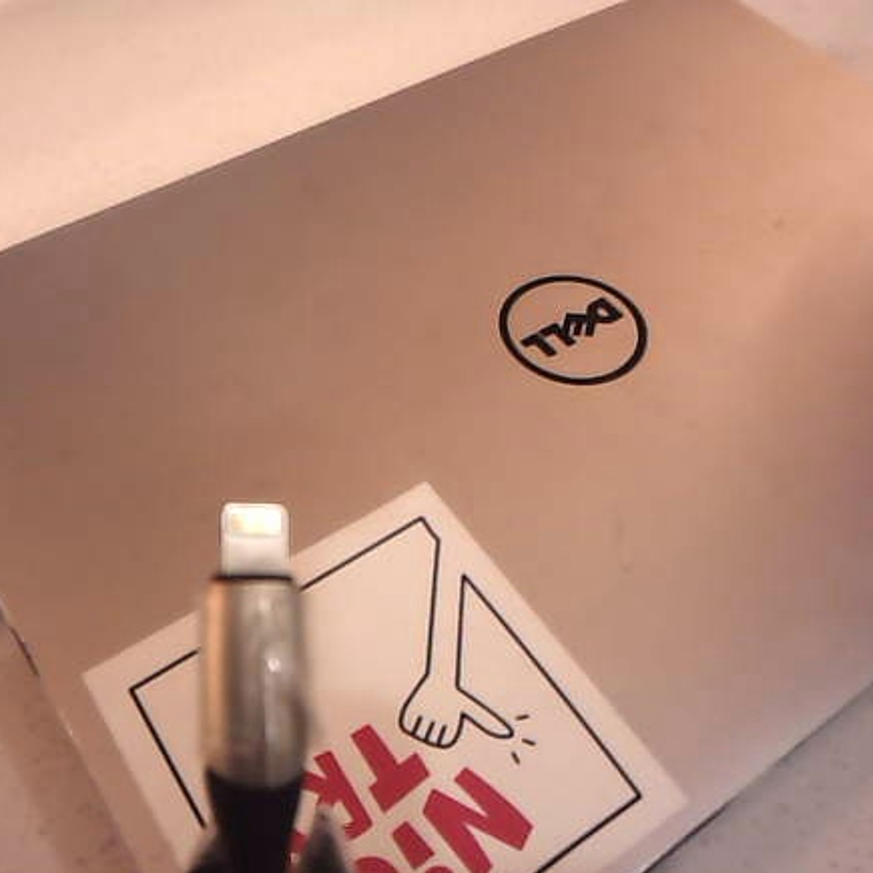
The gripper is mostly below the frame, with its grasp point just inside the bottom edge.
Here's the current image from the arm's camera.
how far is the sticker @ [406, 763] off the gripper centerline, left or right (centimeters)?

Probably 1.8cm right.

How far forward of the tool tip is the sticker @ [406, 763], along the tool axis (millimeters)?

About 70mm.

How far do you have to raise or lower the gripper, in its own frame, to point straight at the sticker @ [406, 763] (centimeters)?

The gripper should go 6.1cm down.

